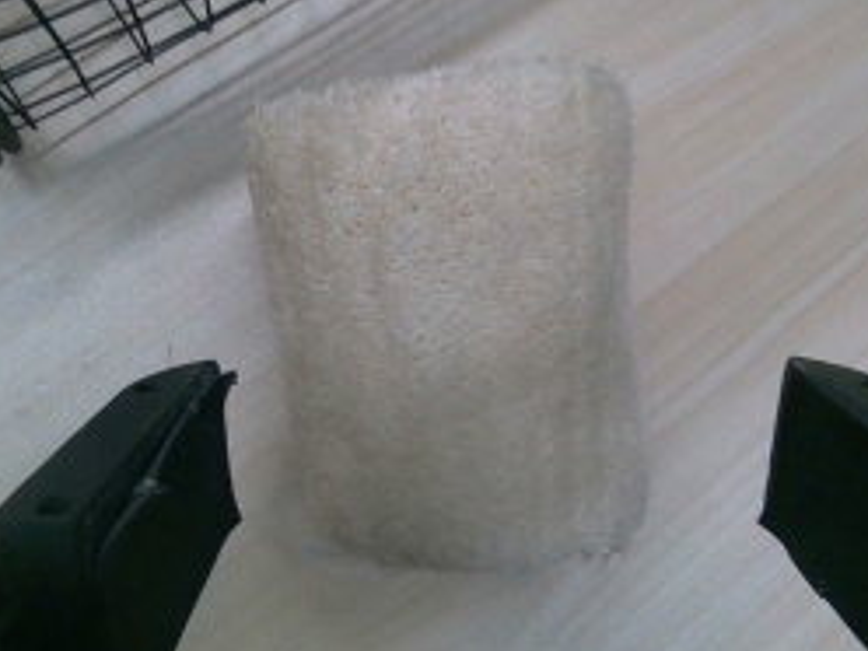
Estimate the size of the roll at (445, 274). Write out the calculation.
True size ≈ 7.1 cm
Opposite edges: (437, 70), (458, 567)
Size in the image = sqrt((458 - 437)^2 + (567 - 70)^2) = 497 px
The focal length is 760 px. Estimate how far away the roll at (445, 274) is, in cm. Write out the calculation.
Distance from the camera = focal length * true size / size in the image = 760 * 7.1 / 497 = 10.9 cm
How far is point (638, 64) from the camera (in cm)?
18.0
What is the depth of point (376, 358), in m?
0.11
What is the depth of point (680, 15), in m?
0.18
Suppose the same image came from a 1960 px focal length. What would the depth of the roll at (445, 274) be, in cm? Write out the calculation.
Distance from the camera = focal length * true size / size in the image = 1960 * 7.1 / 497 = 28.0 cm
